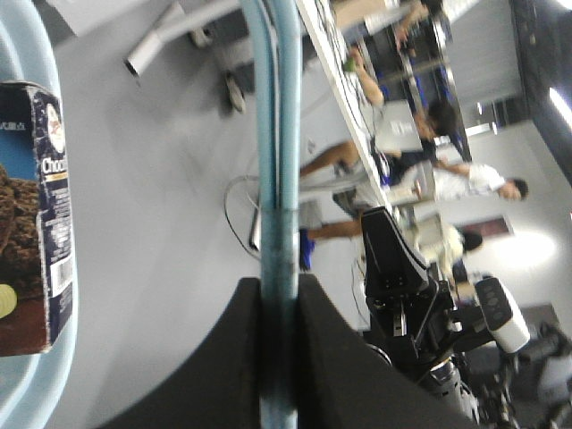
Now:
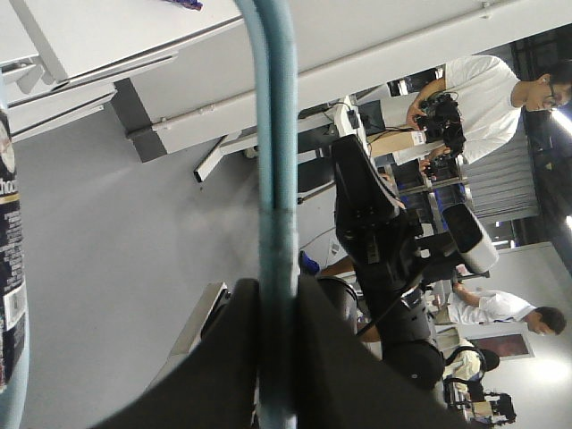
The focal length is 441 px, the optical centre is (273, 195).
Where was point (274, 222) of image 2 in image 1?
moved
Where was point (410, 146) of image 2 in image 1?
[382, 9]
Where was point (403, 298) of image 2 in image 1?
moved
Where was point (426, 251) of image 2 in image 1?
moved
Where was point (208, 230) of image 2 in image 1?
[155, 133]
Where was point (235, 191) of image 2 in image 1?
[185, 87]
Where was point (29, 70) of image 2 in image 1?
out of view
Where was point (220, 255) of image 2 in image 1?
[173, 160]
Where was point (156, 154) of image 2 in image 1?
[64, 37]
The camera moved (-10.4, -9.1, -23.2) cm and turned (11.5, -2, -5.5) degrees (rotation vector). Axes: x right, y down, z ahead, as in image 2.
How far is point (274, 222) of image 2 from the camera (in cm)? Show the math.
In image 1: it moved, so can't triangulate
Estimated depth ≈ 10.4 cm
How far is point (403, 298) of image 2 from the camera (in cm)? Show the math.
In image 1: it moved, so can't triangulate
Estimated depth ≈ 40.6 cm
